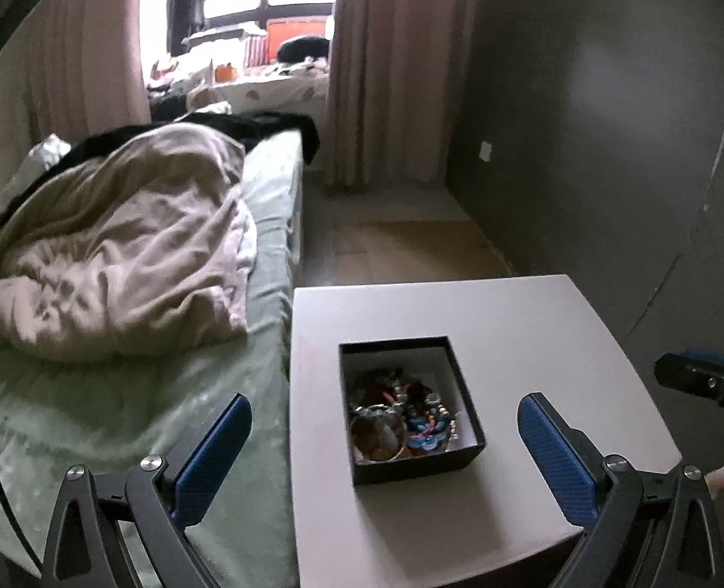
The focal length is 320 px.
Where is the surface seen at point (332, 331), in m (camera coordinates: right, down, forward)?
(-0.036, 0.044, 0.374)

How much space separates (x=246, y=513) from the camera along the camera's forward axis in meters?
0.21

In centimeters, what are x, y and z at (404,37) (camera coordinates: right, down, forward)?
(17.9, -125.1, 116.6)

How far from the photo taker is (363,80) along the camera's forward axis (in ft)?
4.26

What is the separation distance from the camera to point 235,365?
0.34 meters

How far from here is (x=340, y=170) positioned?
161.4 cm

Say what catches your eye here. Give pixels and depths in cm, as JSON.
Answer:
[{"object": "crumpled beige blanket", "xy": [112, 253], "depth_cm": 37.9}, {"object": "bed", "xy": [122, 408], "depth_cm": 27.0}, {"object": "white table", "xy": [510, 315], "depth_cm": 39.8}, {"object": "black open box", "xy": [463, 460], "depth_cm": 22.9}, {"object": "dark grey wall", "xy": [613, 150], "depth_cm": 59.4}]

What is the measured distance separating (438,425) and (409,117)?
5.363 ft

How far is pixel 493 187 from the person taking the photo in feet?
4.21

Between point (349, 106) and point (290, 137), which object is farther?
point (349, 106)

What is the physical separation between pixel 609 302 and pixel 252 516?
0.93m

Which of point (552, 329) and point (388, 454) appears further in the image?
point (552, 329)

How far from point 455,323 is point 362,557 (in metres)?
0.29

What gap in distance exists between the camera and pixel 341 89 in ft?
4.31

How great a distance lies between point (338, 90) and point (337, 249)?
0.80 metres

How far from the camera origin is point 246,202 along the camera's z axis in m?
0.64

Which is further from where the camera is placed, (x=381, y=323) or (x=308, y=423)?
(x=381, y=323)

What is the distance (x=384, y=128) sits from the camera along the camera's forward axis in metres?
1.52
